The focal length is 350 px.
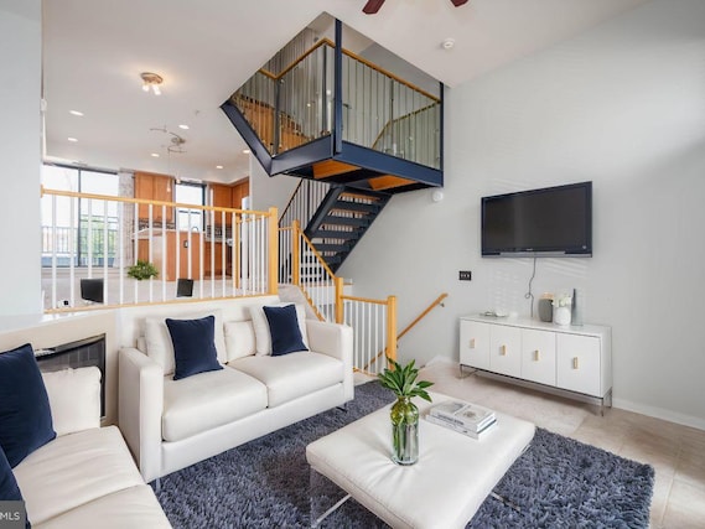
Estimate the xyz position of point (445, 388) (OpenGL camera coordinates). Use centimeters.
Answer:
(92, -124, -357)

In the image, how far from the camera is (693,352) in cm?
286

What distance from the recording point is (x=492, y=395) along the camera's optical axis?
11.1 ft

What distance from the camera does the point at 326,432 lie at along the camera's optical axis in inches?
99.9

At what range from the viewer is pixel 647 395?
3.05 metres

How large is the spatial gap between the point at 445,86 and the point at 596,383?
3.56 meters

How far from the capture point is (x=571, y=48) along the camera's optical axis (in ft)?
11.4

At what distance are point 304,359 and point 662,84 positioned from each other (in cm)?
363

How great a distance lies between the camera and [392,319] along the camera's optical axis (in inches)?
138

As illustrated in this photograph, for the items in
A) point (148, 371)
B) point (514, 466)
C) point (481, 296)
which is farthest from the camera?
point (481, 296)

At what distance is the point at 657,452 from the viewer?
243 cm

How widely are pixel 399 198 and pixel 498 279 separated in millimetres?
1775

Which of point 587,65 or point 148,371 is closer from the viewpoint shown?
point 148,371

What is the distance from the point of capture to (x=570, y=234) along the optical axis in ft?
11.0

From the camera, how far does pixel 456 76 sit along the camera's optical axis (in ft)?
13.4

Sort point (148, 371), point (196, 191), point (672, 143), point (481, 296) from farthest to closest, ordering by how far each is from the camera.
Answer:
1. point (196, 191)
2. point (481, 296)
3. point (672, 143)
4. point (148, 371)

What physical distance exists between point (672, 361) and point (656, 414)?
460 mm

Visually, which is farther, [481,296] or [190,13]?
[481,296]

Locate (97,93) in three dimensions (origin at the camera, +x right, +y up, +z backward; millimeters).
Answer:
(-3374, 2256, -4487)

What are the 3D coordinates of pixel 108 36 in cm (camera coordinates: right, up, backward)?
(-240, 223, -334)

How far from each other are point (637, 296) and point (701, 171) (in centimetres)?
105

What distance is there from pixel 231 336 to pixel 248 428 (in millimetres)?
813

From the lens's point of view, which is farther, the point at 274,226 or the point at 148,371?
the point at 274,226
